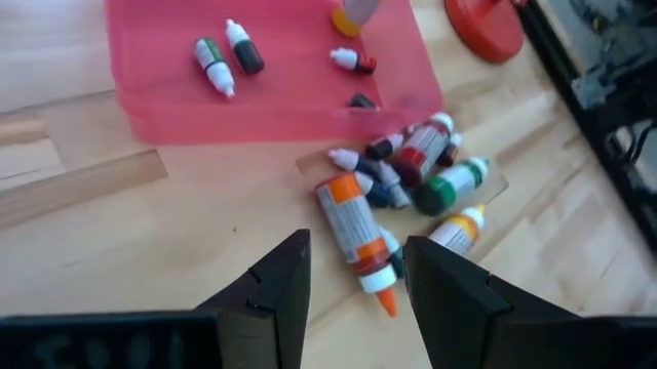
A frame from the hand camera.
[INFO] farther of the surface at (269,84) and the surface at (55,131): The surface at (269,84)
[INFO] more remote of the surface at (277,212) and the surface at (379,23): The surface at (379,23)
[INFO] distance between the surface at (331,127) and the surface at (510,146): 0.30 metres
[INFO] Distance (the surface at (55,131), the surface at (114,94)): 0.04 metres
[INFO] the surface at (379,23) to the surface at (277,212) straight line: 0.23 metres
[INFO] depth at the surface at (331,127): 0.28 metres
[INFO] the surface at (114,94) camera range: 0.23 metres
